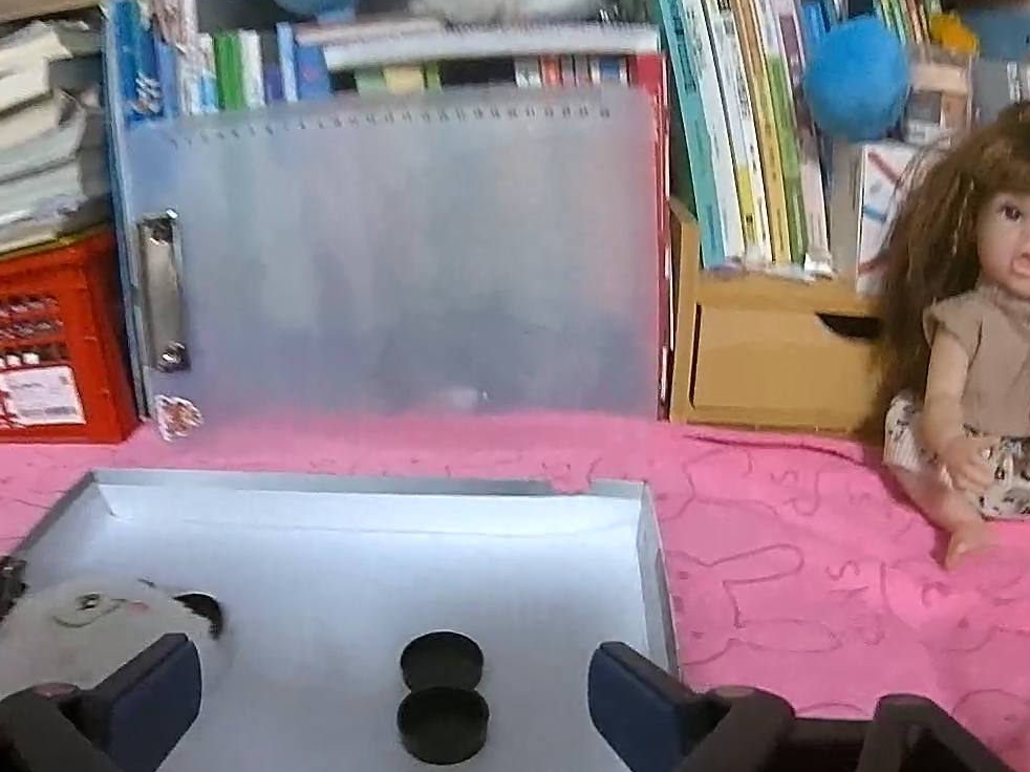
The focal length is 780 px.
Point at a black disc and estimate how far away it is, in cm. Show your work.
Location: (443, 657)
Opposite edges: (400, 661), (483, 659)
Apparent size = √((483 - 400)² + (661 - 659)²) = 83 px
Actual size ≈ 3.3 cm
Depth = focal length × actual size / apparent size = 780 × 3.3 / 83 = 31.0 cm
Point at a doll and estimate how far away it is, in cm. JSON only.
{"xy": [1020, 312], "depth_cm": 32.6}
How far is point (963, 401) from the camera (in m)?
0.349
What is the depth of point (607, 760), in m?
0.260
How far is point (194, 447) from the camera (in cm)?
49.3
